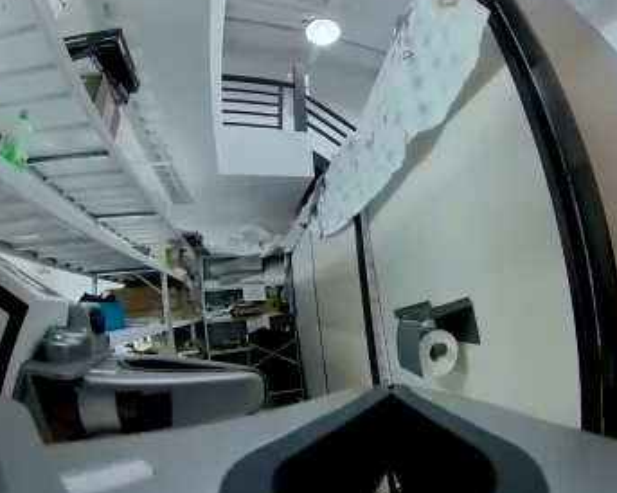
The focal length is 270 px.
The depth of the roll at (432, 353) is 46.1 centimetres.
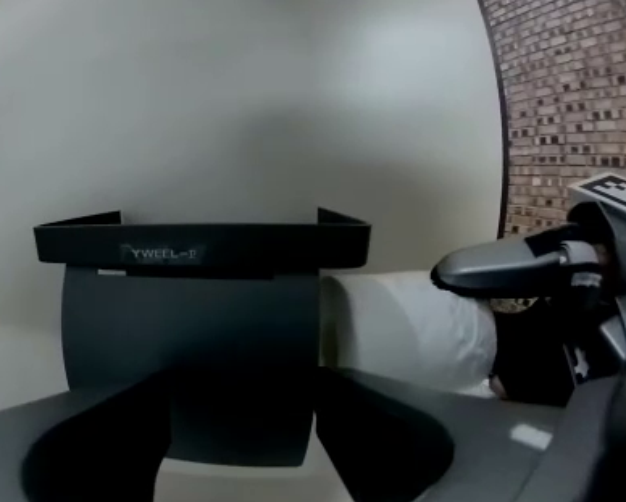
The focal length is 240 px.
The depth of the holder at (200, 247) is 9.4 centimetres.
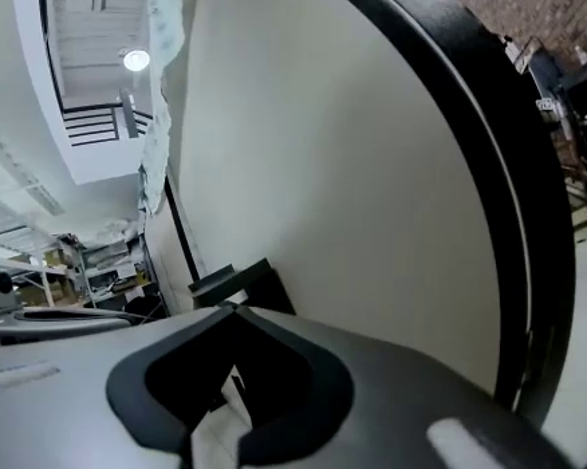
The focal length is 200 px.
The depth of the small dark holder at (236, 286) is 23.1 centimetres.
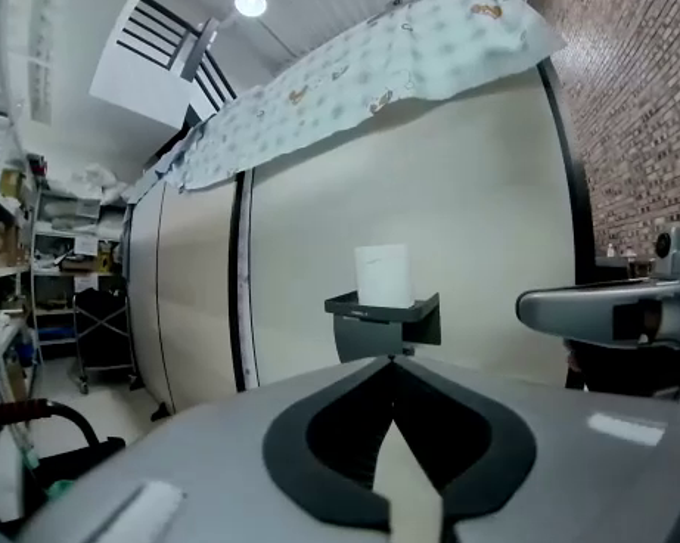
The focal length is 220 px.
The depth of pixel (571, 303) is 7.9 centimetres.
